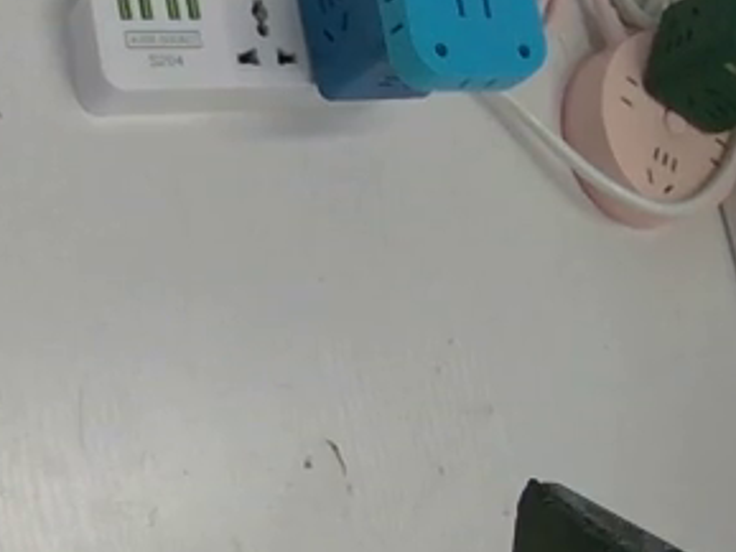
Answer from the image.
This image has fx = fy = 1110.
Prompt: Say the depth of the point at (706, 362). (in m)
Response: Around 0.639 m.

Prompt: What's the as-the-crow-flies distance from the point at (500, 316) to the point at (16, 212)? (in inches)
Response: My estimate is 9.9 in.

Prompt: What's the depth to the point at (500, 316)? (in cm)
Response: Around 56.8 cm.

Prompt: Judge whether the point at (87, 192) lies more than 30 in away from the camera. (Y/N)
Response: N

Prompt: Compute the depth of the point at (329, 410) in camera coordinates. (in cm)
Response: That's 50.9 cm.

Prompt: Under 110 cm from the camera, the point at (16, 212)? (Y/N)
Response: Y

